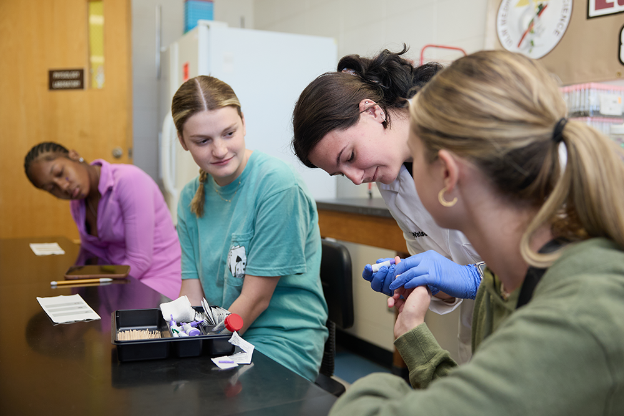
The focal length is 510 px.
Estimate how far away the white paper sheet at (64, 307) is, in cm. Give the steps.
Opposite edges: (36, 297), (100, 317)
Real span: about 15.9 cm
Span in the image = sqrt((100 - 36)^2 + (317 - 297)^2) = 67 px
Depth = focal length * real span / span in the image = 510 * 15.9 / 67 = 121.0 cm
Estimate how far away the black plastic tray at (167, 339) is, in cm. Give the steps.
Opposite edges: (111, 341), (230, 334)
Real span: about 20.4 cm
Span in the image = sqrt((230 - 111)^2 + (341 - 334)^2) = 119 px
Depth = focal length * real span / span in the image = 510 * 20.4 / 119 = 87.4 cm
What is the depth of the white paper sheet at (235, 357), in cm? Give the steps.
Opposite edges: (245, 340), (221, 368)
Real span: about 6.5 cm
Span in the image = sqrt((245 - 221)^2 + (368 - 340)^2) = 37 px
Depth = focal length * real span / span in the image = 510 * 6.5 / 37 = 89.6 cm
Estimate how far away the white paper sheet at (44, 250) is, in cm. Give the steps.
Opposite edges: (31, 249), (62, 248)
Real span: about 12.7 cm
Span in the image = sqrt((62 - 31)^2 + (249 - 248)^2) = 31 px
Depth = focal length * real span / span in the image = 510 * 12.7 / 31 = 208.9 cm
